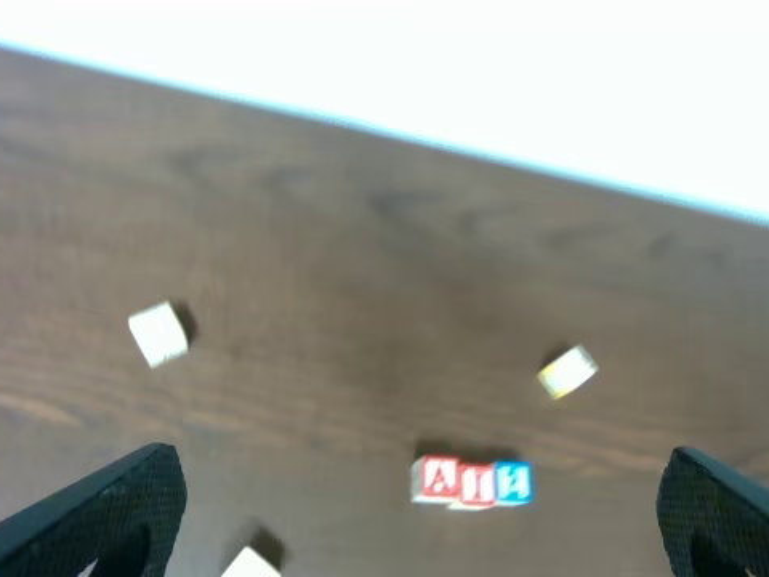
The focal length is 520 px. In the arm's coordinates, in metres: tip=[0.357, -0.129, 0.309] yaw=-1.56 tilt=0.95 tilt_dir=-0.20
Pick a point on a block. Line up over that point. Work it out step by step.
Block: pixel (436, 470)
Where the gripper would land: (291, 527)
Gap right in the picture ≈ 0.100 m
Gap up in the picture ≈ 0.041 m
Picture right, in the arm's axes = (cos(yaw), sin(yaw)) = (cos(-1.56), sin(-1.56)) = (0.011, -1.000)
Picture up, in the arm's axes = (-sin(yaw), cos(yaw)) = (1.000, 0.011)
Move = gap right × picture right + gap up × picture up = 0.100 × (0.011, -1.000) + 0.041 × (1.000, 0.011) = (0.042, -0.100) m
New position = tip + move = (0.357, -0.129) + (0.042, -0.100) = (0.399, -0.229) m
Length of the move = √(0.042² + (-0.100)²) = 0.108 m
Already lined up (within 0.02 m)? 0.108 ≥ 0.02, so no
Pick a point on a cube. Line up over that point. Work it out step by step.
Cube: pixel (515, 478)
Where the gripper would land: (291, 527)
Gap right in the picture ≈ 0.163 m
Gap up in the picture ≈ 0.037 m
Picture right, in the arm's axes = (cos(yaw), sin(yaw)) = (cos(-1.56), sin(-1.56)) = (0.011, -1.000)
Picture up, in the arm's axes = (-sin(yaw), cos(yaw)) = (1.000, 0.011)
Move = gap right × picture right + gap up × picture up = 0.163 × (0.011, -1.000) + 0.037 × (1.000, 0.011) = (0.039, -0.163) m
New position = tip + move = (0.357, -0.129) + (0.039, -0.163) = (0.396, -0.292) m
Length of the move = √(0.039² + (-0.163)²) = 0.168 m
Already lined up (within 0.02 m)? 0.168 ≥ 0.02, so no
